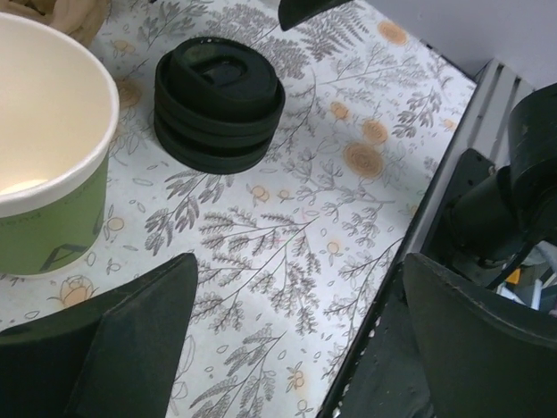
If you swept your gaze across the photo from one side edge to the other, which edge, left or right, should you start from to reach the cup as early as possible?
Left
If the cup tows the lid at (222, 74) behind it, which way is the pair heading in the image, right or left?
Left
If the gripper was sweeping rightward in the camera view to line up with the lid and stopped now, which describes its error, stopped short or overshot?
Overshot
